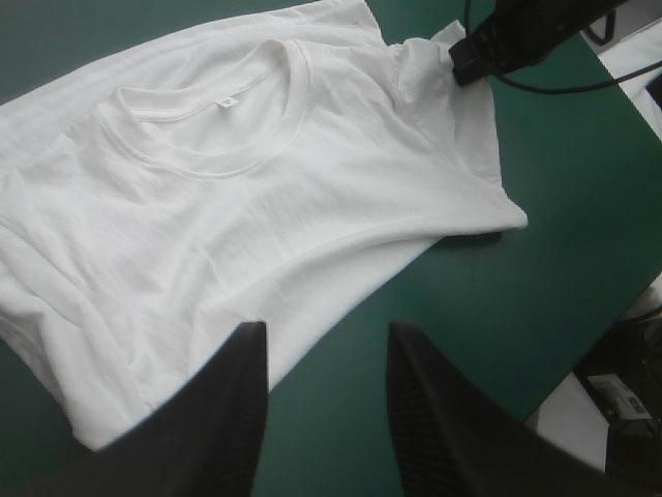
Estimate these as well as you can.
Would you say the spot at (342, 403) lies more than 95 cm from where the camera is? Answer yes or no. no
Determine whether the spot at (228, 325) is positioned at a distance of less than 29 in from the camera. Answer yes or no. yes
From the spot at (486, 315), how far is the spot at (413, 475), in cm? 40.6 cm or so.
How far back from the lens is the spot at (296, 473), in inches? Maybe 14.5 in.
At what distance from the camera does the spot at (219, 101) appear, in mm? Roughly 456 mm.
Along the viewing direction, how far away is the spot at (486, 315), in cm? It's about 47.6 cm away.
